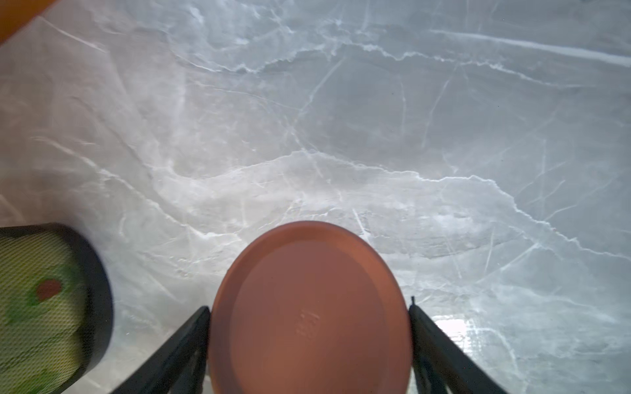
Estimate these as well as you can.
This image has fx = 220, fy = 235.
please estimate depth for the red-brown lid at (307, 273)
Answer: It's roughly 8.8 centimetres from the lens.
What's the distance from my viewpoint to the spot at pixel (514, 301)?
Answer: Estimated at 16.1 centimetres.
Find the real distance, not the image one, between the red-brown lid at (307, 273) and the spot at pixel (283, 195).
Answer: Straight line: 12.0 centimetres.
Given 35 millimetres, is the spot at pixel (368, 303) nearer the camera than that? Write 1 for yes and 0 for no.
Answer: 0
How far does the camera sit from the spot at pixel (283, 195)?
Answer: That's 20.2 centimetres.
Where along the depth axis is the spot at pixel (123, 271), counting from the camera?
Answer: Somewhere near 25.8 centimetres.
